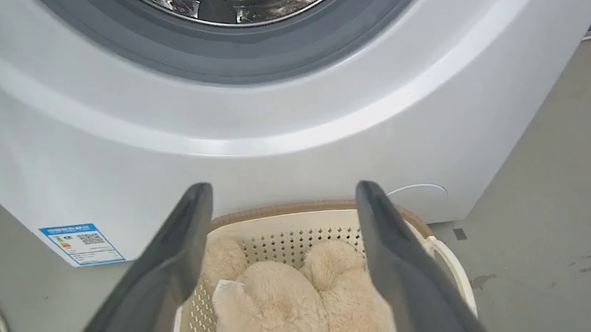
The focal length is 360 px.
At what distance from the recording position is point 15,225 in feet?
1.991

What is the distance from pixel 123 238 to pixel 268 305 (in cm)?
23.8

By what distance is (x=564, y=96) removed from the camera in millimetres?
782

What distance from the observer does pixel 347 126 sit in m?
0.375

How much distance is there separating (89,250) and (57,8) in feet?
1.137

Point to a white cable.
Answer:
(3, 328)

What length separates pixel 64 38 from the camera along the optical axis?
28.3cm

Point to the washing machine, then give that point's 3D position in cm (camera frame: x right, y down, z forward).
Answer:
(271,107), at (-2.5, -5.8, 36.0)

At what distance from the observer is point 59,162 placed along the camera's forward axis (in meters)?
0.356

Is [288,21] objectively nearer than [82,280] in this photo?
Yes

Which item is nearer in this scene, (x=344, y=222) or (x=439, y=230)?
(x=344, y=222)

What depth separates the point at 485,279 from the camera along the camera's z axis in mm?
526

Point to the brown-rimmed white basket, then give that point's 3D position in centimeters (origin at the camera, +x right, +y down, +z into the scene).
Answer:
[271,243], at (-3.4, 10.4, 47.6)

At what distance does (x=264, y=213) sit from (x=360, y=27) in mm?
243

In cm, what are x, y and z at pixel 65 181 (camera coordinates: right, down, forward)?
(-25.0, 1.8, 37.8)

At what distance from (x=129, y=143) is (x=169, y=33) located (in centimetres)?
11.4

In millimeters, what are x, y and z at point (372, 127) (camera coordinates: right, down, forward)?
(79, -40, 370)

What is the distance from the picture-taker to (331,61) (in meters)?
0.328

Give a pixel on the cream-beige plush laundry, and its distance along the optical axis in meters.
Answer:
(307, 331), 0.365 meters

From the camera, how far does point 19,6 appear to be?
0.854 ft
